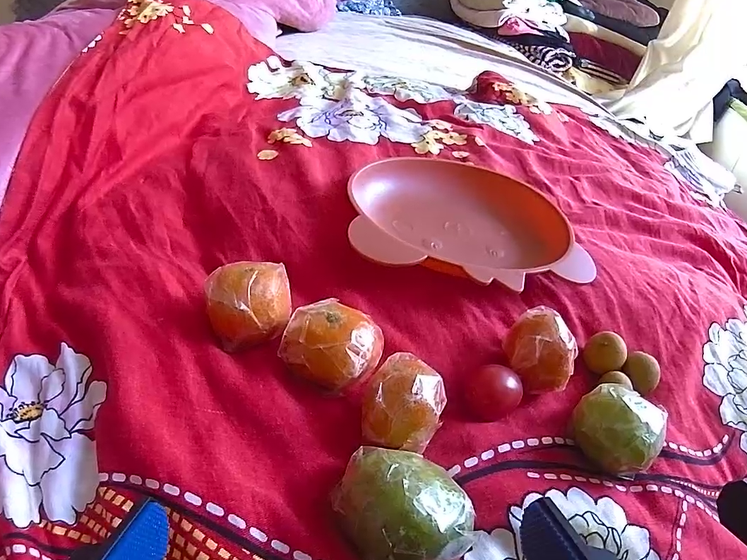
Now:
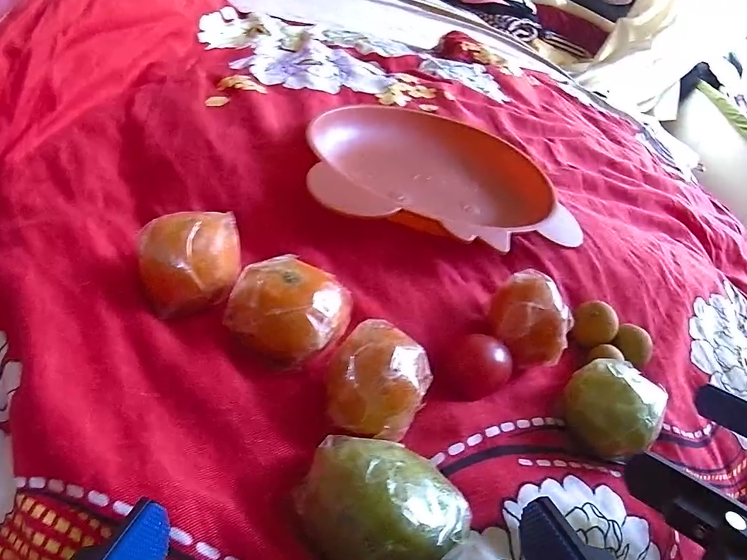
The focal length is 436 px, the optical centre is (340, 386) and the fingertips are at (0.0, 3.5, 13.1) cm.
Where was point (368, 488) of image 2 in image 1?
[387, 486]
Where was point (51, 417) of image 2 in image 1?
[135, 427]
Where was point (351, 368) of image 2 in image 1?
[380, 393]
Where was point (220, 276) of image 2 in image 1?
[275, 317]
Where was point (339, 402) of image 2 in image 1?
[370, 421]
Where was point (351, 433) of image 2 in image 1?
[379, 445]
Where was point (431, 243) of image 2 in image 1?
[457, 285]
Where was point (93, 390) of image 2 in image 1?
[170, 406]
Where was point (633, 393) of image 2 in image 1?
[631, 414]
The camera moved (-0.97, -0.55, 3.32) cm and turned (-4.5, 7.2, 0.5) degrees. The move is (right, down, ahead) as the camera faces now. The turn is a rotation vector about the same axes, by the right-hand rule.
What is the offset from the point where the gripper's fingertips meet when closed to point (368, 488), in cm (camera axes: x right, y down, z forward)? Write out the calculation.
Same point in image 1: (387, 486)
Lens distortion: small
With the camera's turn undone = (387, 486) rotated by (4.5, -7.2, -0.5) degrees = (332, 450)
Disparity in y = 450 - 488 = -38 px
Pixels from centre = 450 - 386 = 64 px
Depth = (focal length * move down - pixels from centre * move ahead) / disparity = (436 * (-0.55) - 64 * 3.32) / (-38) = (-239.8 - 212.48) / (-38) = -452.28 / (-38) = 11.9 cm
Right of the camera = (x - centre x) * depth / focal length = (368 - 340) * 11.9 / 436 = 0.8 cm
Down from the camera = (y - centre y) * depth / focal length = (488 - 386) * 11.9 / 436 = 2.8 cm
Offset = (right, down, depth) - fingertips = (0.8, 2.8, 11.9) - (0.0, 3.5, 13.1) = (0.8, -0.7, -1.2) cm
Between the fingers? yes
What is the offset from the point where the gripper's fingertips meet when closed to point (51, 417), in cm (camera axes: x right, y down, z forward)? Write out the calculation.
Same point in image 1: (135, 427)
Lens distortion: large, but it mostly cancels out here
With the camera's turn undone = (135, 427) rotated by (4.5, -7.2, -0.5) degrees = (65, 396)
Disparity in y = 396 - 417 = -21 px
Pixels from centre = 396 - 386 = 10 px
Depth = (focal length * move down - pixels from centre * move ahead) / disparity = (436 * (-0.55) - 10 * 3.32) / (-21) = (-239.8 - 33.2) / (-21) = -273 / (-21) = 13.0 cm
Right of the camera: about -10.3 cm
Down from the camera: about 1.1 cm
Offset = (right, down, depth) - fingertips = (-10.3, 1.1, 13.0) - (0.0, 3.5, 13.1) = (-10.3, -2.4, -0.1) cm
Between the fingers? no
